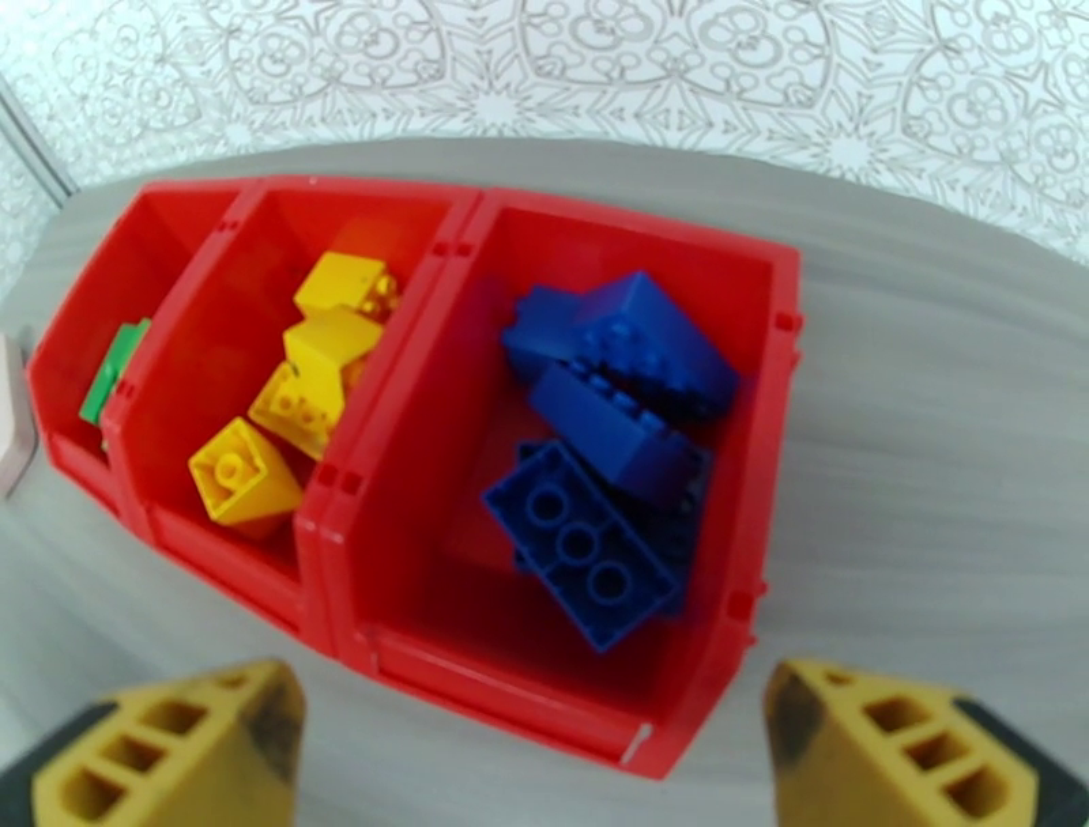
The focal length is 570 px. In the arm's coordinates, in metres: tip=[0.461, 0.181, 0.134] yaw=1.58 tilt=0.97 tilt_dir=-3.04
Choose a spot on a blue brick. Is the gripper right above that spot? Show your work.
Blue brick: at (576, 540)
Where the gripper would land: (582, 698)
Gap right in the image ≈ -0.002 m
Gap up in the image ≈ 0.051 m
Image right, in the arm's axes = (cos(yaw), sin(yaw)) = (cos(1.58), sin(1.58)) = (-0.009, 1.000)
Image up, in the arm's axes = (-sin(yaw), cos(yaw)) = (-1.000, -0.009)
Move = gap right × image right + gap up × image up = -0.002 × (-0.009, 1.000) + 0.051 × (-1.000, -0.009) = (-0.051, -0.002) m
New position = tip + move = (0.461, 0.181) + (-0.051, -0.002) = (0.410, 0.179) m
Length of the move = √((-0.051)² + (-0.002)²) = 0.051 m
Lined up (within 0.02 m)? 0.051 ≥ 0.02, so no
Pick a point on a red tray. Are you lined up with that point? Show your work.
Red tray: at (391, 576)
Where the gripper would land: (582, 698)
Gap right in the image ≈ -0.064 m
Gap up in the image ≈ 0.041 m
Image right, in the arm's axes = (cos(yaw), sin(yaw)) = (cos(1.58), sin(1.58)) = (-0.009, 1.000)
Image up, in the arm's axes = (-sin(yaw), cos(yaw)) = (-1.000, -0.009)
Move = gap right × image right + gap up × image up = -0.064 × (-0.009, 1.000) + 0.041 × (-1.000, -0.009) = (-0.040, -0.064) m
New position = tip + move = (0.461, 0.181) + (-0.040, -0.064) = (0.421, 0.117) m
Length of the move = √((-0.040)² + (-0.064)²) = 0.075 m
Lined up (within 0.02 m)? 0.075 ≥ 0.02, so no
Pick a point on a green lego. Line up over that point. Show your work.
Green lego: at (127, 338)
Where the gripper would land: (582, 698)
Gap right in the image ≈ -0.259 m
Gap up in the image ≈ 0.169 m
Image right, in the arm's axes = (cos(yaw), sin(yaw)) = (cos(1.58), sin(1.58)) = (-0.009, 1.000)
Image up, in the arm's axes = (-sin(yaw), cos(yaw)) = (-1.000, -0.009)
Move = gap right × image right + gap up × image up = -0.259 × (-0.009, 1.000) + 0.169 × (-1.000, -0.009) = (-0.167, -0.261) m
New position = tip + move = (0.461, 0.181) + (-0.167, -0.261) = (0.294, -0.080) m
Length of the move = √((-0.167)² + (-0.261)²) = 0.310 m
Lined up to begin with (within 0.02 m)? 0.310 ≥ 0.02, so no
